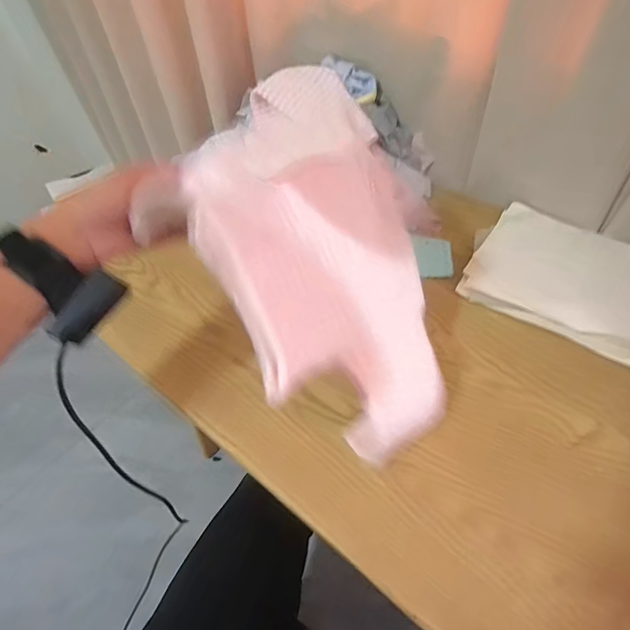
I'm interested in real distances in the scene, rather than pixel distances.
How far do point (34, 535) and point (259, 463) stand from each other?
43.21 inches

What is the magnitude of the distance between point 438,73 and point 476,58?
7.1cm

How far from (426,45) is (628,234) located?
16.78 inches

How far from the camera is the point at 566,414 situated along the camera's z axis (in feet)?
1.538

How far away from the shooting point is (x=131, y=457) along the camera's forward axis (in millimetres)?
1236

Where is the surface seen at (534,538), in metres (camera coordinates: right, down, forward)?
(0.212, 0.215, 0.389)

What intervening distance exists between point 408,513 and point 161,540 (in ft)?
3.397

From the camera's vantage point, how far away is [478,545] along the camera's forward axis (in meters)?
0.392

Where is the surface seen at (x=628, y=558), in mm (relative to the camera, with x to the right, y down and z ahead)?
(280, 218, 361)

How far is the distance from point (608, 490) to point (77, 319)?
531 mm

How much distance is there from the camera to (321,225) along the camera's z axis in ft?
1.424

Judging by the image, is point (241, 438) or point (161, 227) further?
point (241, 438)

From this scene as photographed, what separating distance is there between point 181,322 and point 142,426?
0.834m

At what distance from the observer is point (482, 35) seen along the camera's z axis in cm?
56.1

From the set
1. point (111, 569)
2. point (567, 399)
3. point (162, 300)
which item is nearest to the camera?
point (567, 399)

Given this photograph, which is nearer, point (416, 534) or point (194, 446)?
point (416, 534)

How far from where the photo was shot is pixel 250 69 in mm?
834

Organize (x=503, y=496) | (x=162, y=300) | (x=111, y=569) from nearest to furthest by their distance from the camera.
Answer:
1. (x=503, y=496)
2. (x=162, y=300)
3. (x=111, y=569)

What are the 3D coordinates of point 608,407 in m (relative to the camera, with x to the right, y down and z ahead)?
(0.342, 0.107, 0.468)

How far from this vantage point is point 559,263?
586mm

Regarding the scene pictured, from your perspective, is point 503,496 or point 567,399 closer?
point 503,496

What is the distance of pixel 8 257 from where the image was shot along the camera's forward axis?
0.321 m

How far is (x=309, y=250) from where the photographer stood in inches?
16.66
